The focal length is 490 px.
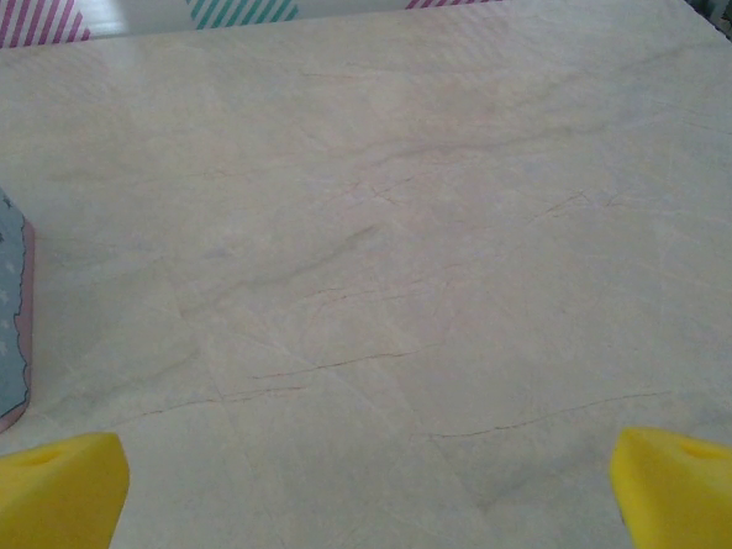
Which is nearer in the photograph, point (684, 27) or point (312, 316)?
point (312, 316)

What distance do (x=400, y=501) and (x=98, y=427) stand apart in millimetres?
112

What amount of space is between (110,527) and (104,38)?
1.395ft

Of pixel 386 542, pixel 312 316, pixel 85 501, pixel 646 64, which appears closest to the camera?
pixel 85 501

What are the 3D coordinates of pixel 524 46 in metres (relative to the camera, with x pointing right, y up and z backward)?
(0.110, 0.159, -0.336)

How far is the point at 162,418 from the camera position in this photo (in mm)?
175

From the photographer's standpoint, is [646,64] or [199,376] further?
[646,64]

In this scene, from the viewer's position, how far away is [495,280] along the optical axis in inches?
8.08

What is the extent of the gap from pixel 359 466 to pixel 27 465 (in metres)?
0.10

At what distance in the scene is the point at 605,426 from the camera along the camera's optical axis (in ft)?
0.53

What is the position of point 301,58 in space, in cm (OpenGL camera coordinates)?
(-4.6, 15.6, -34.7)

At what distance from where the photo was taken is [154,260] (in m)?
0.23

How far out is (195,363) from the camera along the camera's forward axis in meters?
0.19

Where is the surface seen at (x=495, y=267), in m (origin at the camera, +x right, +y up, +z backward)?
(0.056, 0.003, -0.210)

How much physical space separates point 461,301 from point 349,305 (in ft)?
0.15

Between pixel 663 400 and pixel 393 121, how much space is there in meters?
0.20

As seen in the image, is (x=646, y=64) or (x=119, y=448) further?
(x=646, y=64)

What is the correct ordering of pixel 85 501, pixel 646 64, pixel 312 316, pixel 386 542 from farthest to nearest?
1. pixel 646 64
2. pixel 312 316
3. pixel 386 542
4. pixel 85 501

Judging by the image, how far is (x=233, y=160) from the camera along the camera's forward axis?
0.894 ft

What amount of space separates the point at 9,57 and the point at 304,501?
0.43 meters

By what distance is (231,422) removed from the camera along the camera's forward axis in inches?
6.79

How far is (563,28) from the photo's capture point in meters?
0.35

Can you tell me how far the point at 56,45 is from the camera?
15.51 inches
